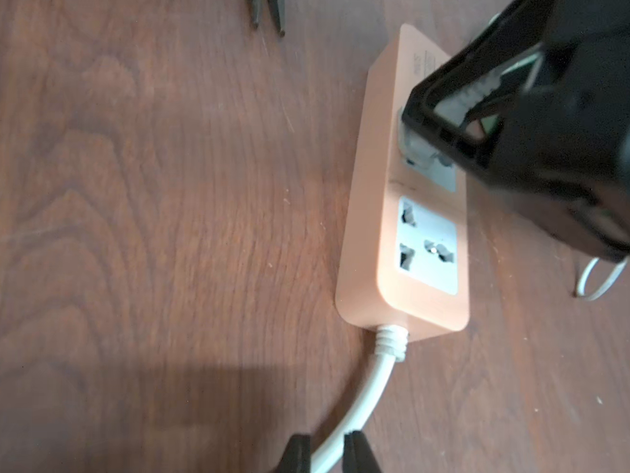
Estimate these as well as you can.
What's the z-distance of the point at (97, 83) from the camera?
approximately 119 millimeters
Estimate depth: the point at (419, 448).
approximately 129 millimeters
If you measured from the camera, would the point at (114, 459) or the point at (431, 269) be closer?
the point at (114, 459)
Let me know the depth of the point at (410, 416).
approximately 132 millimeters
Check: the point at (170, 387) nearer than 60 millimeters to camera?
no
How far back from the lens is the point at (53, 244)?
approximately 98 millimeters
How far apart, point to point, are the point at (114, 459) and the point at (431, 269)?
approximately 114 millimeters
